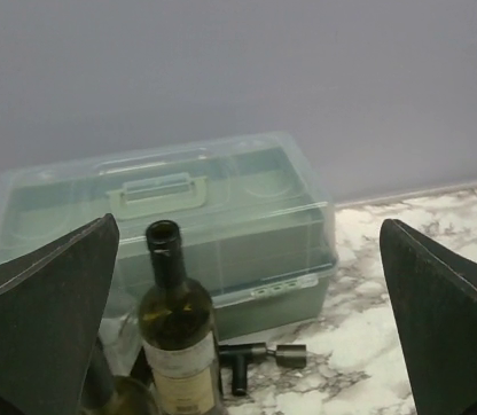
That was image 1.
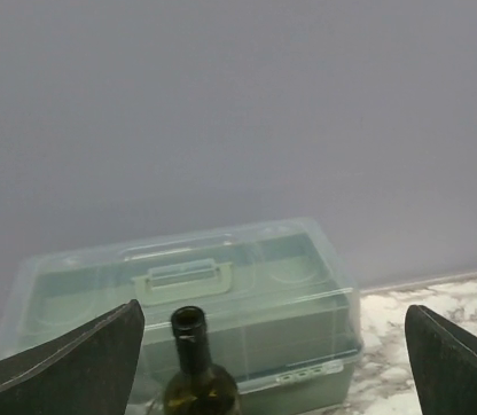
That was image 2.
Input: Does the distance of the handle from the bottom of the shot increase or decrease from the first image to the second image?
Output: decrease
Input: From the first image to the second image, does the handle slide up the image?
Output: no
